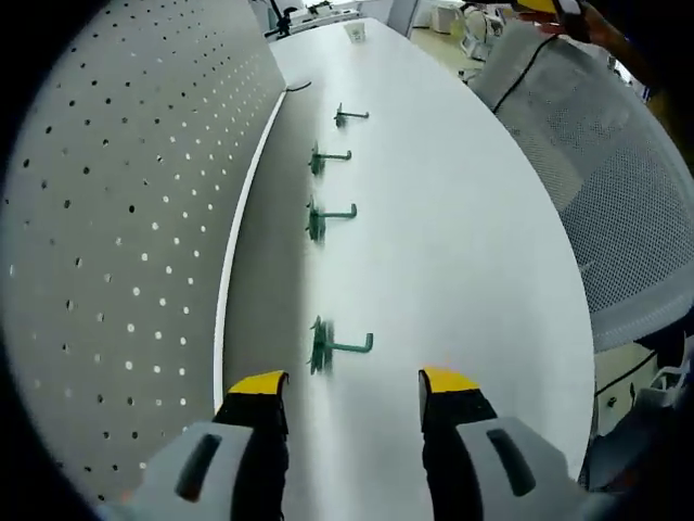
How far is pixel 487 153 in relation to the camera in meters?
0.208

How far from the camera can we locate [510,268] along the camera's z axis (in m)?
0.160

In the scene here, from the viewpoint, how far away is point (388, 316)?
0.554ft

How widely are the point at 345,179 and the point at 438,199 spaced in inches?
3.85

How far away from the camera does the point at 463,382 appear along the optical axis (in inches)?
3.30

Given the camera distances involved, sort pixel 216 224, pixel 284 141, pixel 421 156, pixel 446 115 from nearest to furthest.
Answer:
1. pixel 216 224
2. pixel 421 156
3. pixel 446 115
4. pixel 284 141

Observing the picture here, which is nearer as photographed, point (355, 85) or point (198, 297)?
point (198, 297)

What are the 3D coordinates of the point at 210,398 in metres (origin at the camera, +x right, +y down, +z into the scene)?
(-0.127, 0.120, 0.152)

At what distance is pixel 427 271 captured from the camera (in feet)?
0.576

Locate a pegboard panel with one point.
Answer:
(119, 205)

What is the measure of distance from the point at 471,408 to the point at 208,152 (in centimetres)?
28.4

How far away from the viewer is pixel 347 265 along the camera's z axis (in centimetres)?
19.2

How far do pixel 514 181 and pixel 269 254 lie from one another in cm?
26.8

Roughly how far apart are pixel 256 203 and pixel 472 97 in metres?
0.370

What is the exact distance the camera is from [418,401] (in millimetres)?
140

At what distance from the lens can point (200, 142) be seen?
16.7cm

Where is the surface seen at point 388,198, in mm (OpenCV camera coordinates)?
(35, -64, 209)

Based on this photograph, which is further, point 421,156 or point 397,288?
point 421,156
